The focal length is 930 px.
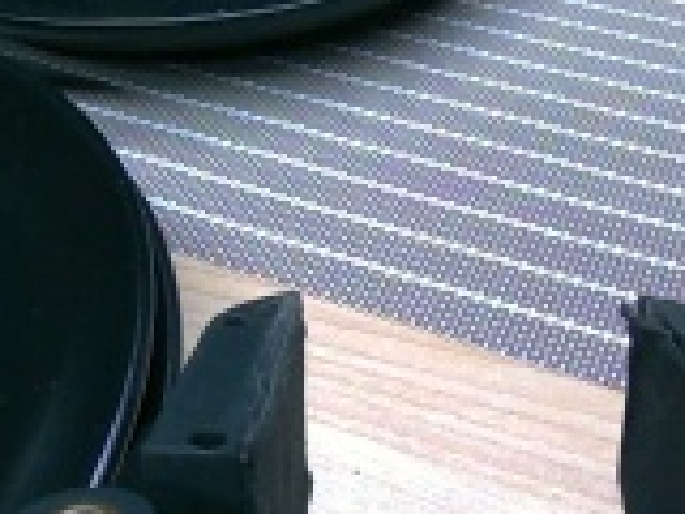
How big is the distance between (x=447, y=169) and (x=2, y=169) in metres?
0.099

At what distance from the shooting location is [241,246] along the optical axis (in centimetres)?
20.9

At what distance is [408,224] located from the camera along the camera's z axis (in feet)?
0.694

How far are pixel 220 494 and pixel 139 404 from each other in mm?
64

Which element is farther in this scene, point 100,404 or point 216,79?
point 216,79

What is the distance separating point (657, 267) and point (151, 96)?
0.448ft

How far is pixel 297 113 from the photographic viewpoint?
0.244m

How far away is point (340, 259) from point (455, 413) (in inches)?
1.88

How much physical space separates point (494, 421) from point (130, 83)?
14.2 centimetres

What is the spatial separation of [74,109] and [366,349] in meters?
0.073

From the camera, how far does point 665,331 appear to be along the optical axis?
91 millimetres

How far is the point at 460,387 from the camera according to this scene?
17.8 centimetres

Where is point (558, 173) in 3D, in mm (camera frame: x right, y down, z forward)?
(52, -20, 223)

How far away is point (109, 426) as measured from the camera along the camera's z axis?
0.419 ft

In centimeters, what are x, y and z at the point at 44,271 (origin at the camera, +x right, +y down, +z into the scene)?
(-5.2, 0.3, 16.7)

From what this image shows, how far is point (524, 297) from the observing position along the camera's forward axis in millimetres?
194

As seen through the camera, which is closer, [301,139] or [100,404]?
[100,404]

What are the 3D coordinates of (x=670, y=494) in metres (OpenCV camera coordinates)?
(0.032, 0.023, 0.087)

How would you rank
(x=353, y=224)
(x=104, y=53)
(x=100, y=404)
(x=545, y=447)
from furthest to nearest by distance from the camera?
(x=104, y=53) > (x=353, y=224) > (x=545, y=447) > (x=100, y=404)

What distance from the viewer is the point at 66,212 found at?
172mm

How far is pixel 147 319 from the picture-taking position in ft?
0.469

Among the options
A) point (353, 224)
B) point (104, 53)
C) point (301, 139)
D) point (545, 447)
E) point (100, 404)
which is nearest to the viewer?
point (100, 404)
